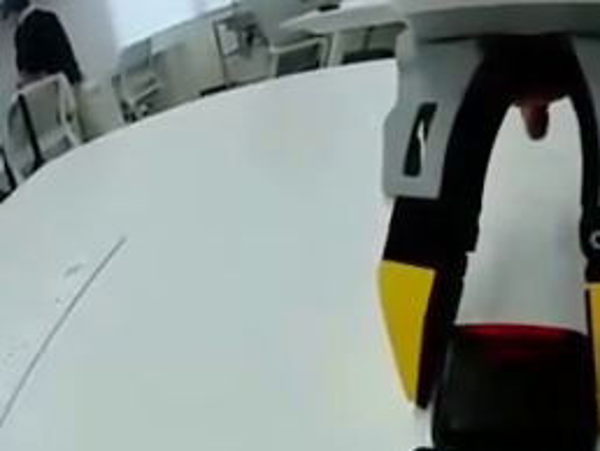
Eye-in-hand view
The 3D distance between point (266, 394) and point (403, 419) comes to 6.0cm.
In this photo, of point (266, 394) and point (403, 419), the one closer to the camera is point (403, 419).
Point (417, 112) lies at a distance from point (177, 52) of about 426.5cm.
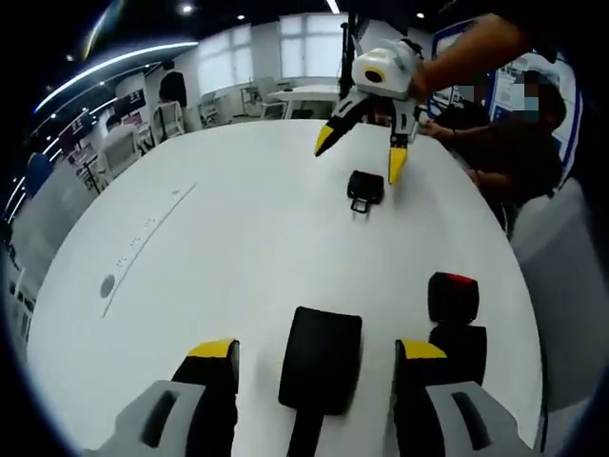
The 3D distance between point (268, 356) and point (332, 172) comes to 30.5cm.
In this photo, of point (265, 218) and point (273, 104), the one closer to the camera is point (265, 218).
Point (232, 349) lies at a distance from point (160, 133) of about 267.0cm.
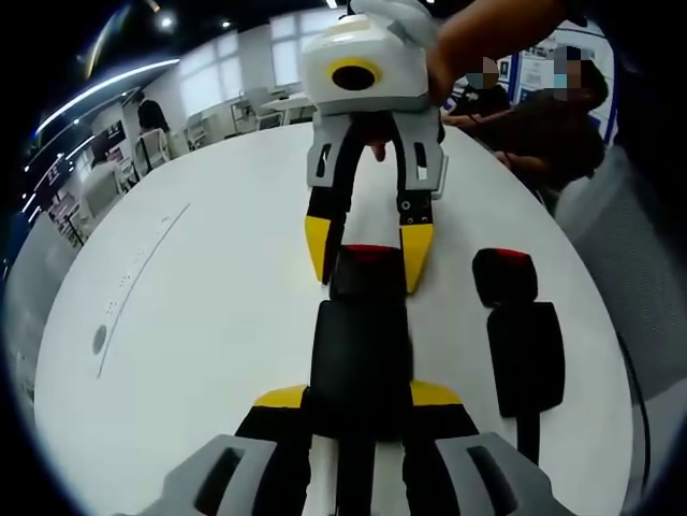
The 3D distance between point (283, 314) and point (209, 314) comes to 6.8cm.
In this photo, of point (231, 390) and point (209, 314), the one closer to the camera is point (231, 390).
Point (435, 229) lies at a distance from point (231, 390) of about 22.1cm.
